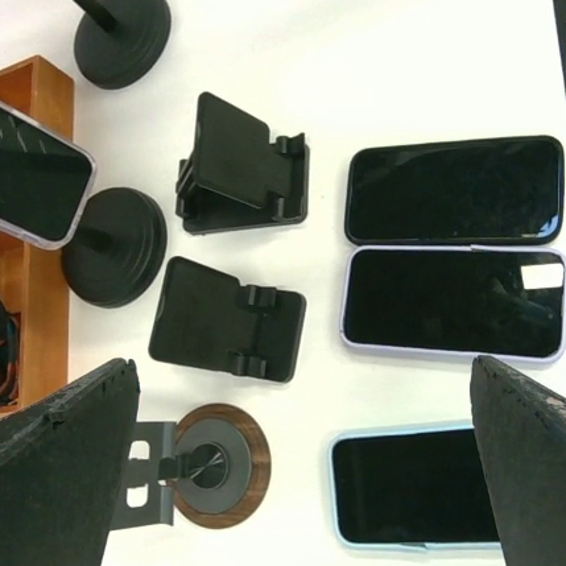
Does aligning the hand with the black phone seen at 407,472 involve moving right?
(A) No
(B) Yes
B

By how much should the gripper move forward to bring its tips level with the black phone seen at 407,472?
(A) 4.0 centimeters
(B) 7.0 centimeters
B

